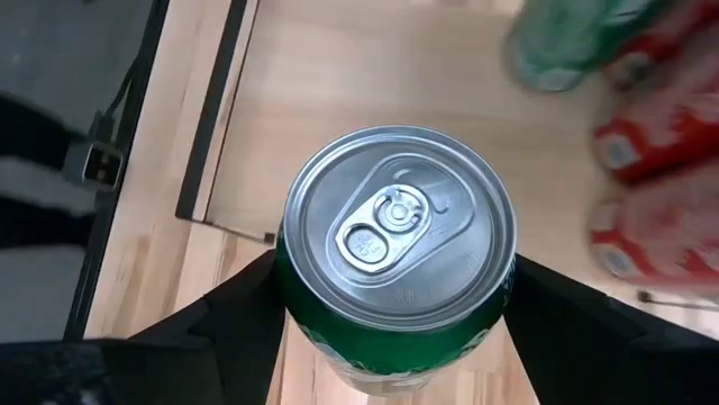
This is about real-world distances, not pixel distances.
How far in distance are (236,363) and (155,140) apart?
1.442ft

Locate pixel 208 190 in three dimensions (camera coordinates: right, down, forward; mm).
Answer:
(-111, -8, 255)

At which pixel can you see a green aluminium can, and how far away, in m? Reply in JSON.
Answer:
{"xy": [396, 253], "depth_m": 0.081}

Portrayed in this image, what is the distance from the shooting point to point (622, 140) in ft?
0.72

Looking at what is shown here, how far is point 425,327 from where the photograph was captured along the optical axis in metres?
0.07

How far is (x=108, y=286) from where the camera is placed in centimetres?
39.8

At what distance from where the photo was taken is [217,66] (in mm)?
248

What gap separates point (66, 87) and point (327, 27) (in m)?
1.57

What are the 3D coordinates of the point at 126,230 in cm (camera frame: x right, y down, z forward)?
(-27.3, 3.2, 41.0)

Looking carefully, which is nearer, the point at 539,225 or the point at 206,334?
the point at 206,334

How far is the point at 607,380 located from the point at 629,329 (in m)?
0.01

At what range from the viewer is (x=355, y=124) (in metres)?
0.27

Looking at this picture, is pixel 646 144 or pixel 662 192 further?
pixel 646 144

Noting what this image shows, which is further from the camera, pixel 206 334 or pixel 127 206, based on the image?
pixel 127 206

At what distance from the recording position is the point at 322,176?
0.09 metres

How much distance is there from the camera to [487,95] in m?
0.27

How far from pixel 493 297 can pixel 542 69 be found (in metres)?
0.21

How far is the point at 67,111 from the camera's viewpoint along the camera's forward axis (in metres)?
1.35
